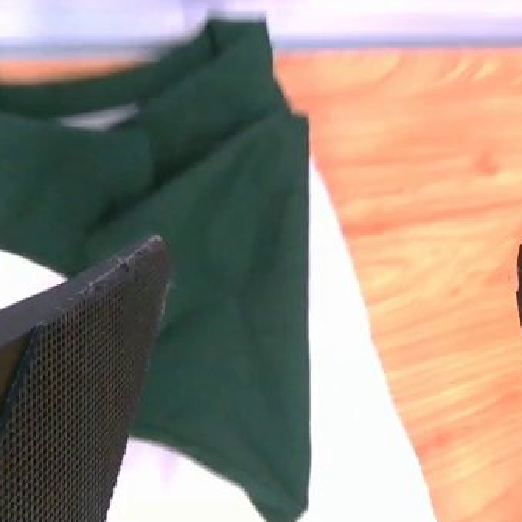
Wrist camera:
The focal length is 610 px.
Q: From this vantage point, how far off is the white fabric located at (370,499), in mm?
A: 357
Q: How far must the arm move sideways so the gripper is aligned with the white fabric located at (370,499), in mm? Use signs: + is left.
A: -16
